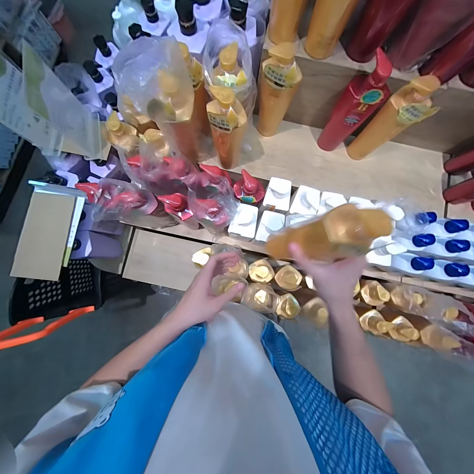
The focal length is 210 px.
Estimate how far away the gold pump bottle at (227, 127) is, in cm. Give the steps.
Opposite edges: (217, 86), (234, 167)
Real size ≈ 19.7 cm
Apparent size = sqrt((234 - 217)^2 + (167 - 86)^2) = 83 px
Depth = focal length * real size / apparent size = 210 * 19.7 / 83 = 49.8 cm
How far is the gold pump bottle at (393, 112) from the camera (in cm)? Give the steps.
Opposite edges: (347, 147), (440, 85)
Real size ≈ 27.5 cm
Apparent size = sqrt((440 - 347)^2 + (147 - 85)^2) = 112 px
Depth = focal length * real size / apparent size = 210 * 27.5 / 112 = 51.6 cm
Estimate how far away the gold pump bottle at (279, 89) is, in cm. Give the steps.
Opposite edges: (280, 42), (275, 134)
Real size ≈ 22.3 cm
Apparent size = sqrt((280 - 275)^2 + (134 - 42)^2) = 92 px
Depth = focal length * real size / apparent size = 210 * 22.3 / 92 = 50.9 cm
